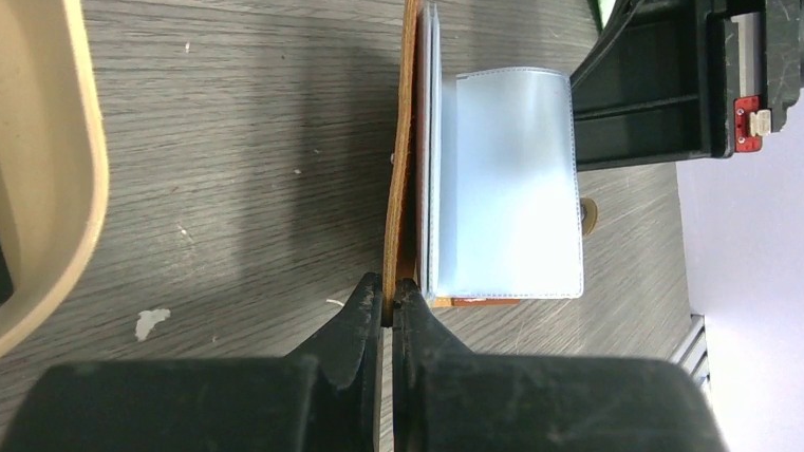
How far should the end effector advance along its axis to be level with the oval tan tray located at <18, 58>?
It's 16 mm.

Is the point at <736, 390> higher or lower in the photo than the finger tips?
The point at <736, 390> is lower in the photo.

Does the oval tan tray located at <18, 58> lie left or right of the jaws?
Left, as far as I can tell.

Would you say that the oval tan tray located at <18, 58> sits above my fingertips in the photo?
Yes.

